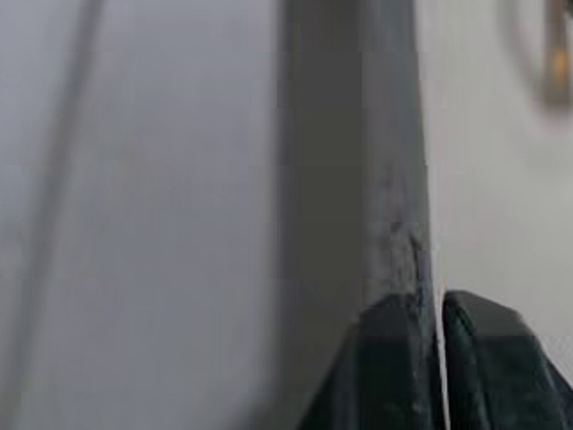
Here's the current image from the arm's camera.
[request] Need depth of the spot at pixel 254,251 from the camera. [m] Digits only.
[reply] 0.121
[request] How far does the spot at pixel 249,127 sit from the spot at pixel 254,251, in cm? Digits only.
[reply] 2.8
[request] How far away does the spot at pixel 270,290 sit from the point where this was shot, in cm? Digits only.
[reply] 11.6
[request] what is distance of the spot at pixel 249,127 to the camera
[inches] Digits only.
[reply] 5.4
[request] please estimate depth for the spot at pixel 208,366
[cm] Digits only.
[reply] 10.7
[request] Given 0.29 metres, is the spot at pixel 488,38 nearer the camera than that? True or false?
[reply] true
